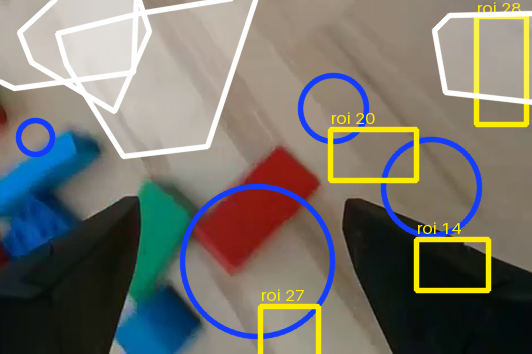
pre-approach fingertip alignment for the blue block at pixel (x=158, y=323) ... 1.4 in to the left / 3.0 in down.
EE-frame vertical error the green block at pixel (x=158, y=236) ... 1.6 in down.
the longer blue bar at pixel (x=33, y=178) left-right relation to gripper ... Left.
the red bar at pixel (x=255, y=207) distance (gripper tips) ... 2.4 in.
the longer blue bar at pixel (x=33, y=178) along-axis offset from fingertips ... 3.2 in.
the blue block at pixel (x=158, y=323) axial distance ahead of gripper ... 1.4 in.
